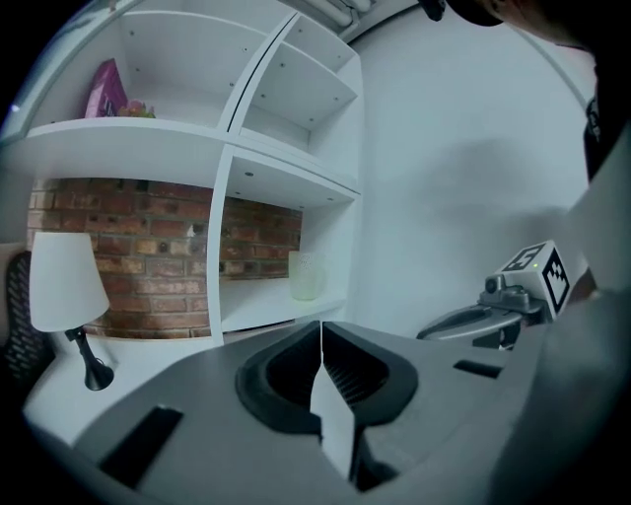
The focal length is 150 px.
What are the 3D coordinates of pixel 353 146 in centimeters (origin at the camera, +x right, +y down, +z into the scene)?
(9.4, -27.2, 33.5)

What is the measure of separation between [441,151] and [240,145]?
53.0cm

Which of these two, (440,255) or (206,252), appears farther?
(206,252)

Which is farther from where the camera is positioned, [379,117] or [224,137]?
[379,117]

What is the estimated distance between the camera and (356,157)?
12.91 inches

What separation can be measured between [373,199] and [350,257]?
303 mm

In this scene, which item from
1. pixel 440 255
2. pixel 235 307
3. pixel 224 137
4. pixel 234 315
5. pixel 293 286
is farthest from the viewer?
pixel 440 255

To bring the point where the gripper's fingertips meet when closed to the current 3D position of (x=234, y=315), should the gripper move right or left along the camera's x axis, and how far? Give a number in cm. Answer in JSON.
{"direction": "left", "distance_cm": 13.6}

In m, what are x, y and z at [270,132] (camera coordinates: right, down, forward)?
(-0.153, -0.388, 0.401)

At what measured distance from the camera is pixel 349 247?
13.20 inches

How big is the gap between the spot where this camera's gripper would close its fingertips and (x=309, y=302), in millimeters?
193

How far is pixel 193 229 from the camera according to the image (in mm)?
366

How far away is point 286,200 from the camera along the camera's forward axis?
0.379 m

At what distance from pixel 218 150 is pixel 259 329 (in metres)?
0.492

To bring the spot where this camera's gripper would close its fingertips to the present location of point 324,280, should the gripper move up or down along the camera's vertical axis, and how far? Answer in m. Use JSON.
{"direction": "down", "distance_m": 0.027}

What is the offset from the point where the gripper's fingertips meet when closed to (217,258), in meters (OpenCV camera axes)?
(-0.134, -0.043, 0.058)

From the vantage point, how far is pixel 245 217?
0.462 meters

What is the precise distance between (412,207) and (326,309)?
0.393 metres

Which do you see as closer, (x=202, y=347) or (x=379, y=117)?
(x=202, y=347)

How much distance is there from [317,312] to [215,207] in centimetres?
24.6

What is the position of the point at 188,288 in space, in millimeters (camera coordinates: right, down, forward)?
(-392, 116, 365)

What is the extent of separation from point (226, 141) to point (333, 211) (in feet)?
0.916

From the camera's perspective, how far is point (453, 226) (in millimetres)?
319

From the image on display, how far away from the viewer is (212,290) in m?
0.165

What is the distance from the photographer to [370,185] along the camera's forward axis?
1.713 feet

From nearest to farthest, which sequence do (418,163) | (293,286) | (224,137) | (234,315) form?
(224,137) → (234,315) → (293,286) → (418,163)

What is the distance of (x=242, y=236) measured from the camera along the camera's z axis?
461 millimetres
